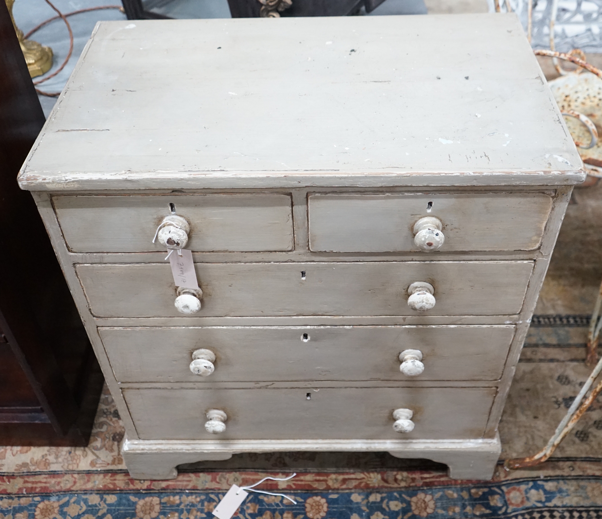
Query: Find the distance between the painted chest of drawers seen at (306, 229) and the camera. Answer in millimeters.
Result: Maybe 1358 mm.
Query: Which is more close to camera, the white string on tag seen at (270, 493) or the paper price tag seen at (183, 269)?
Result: The paper price tag, I think.
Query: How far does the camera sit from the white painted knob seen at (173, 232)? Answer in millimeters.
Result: The depth is 1320 mm.
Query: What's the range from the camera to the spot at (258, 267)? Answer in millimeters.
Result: It's 1415 mm away.
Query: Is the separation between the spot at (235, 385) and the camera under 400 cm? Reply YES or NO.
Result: YES
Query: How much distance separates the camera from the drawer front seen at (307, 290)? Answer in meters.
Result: It's about 1.454 m away.
